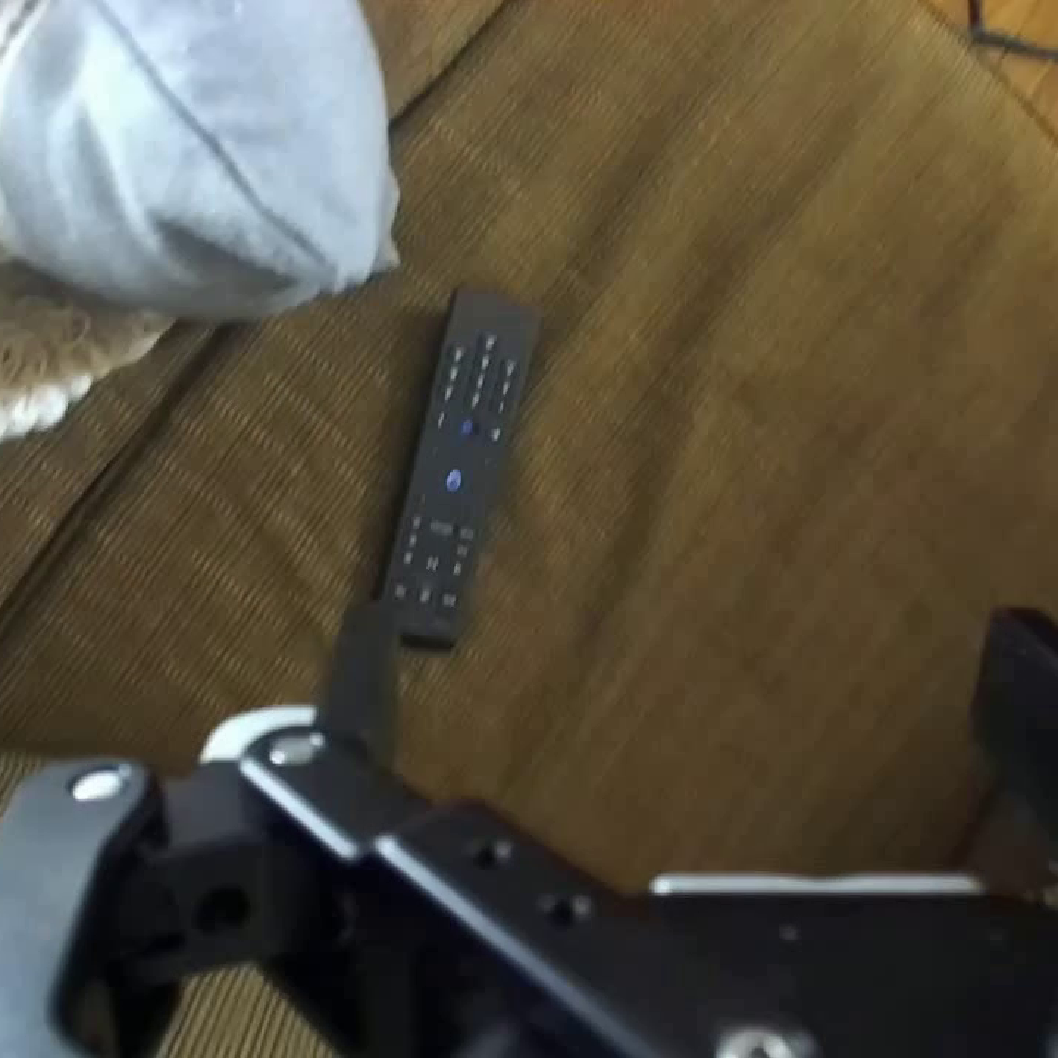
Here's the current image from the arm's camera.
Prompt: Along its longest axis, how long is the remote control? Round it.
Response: 0.18m

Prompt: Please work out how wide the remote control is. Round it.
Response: 0.04m

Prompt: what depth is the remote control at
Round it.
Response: 0.53m

